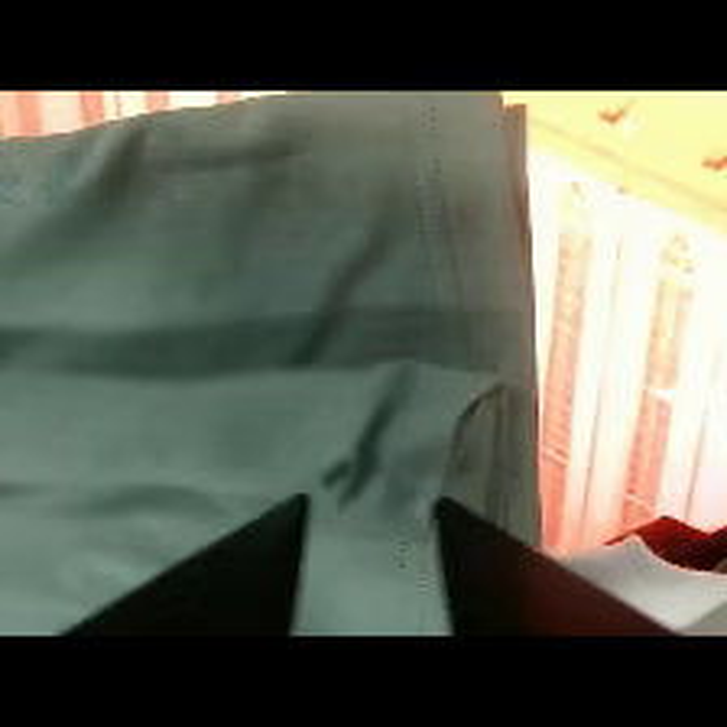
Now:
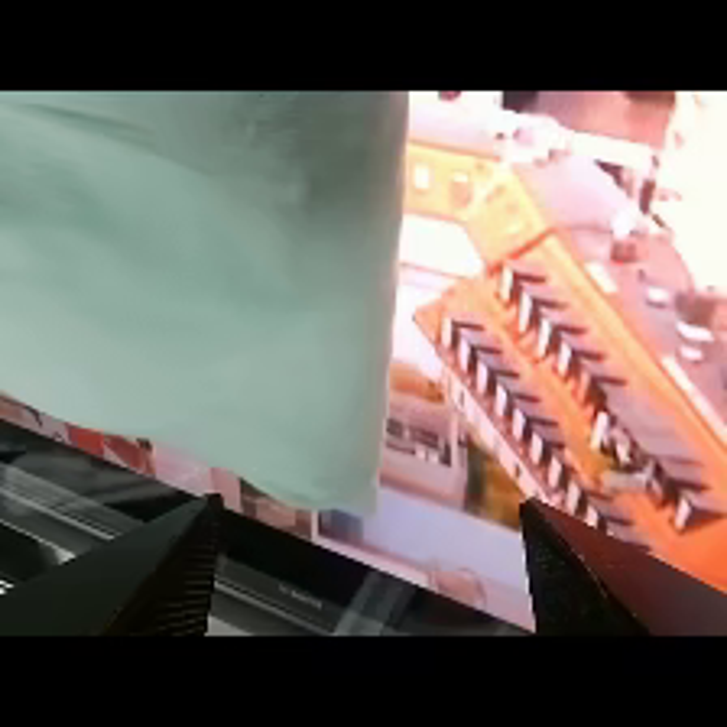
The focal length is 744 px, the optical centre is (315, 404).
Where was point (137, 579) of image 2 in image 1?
on the gripper
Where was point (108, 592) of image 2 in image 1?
on the gripper
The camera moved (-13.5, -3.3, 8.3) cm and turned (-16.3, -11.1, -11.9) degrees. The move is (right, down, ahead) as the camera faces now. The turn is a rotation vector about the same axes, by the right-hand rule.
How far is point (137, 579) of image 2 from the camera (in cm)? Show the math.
Match in image 1: it moves with the camera, so can't triangulate
Depth ~ 11.9 cm
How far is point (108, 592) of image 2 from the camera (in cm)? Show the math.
Match in image 1: it moves with the camera, so can't triangulate
Depth ~ 11.1 cm
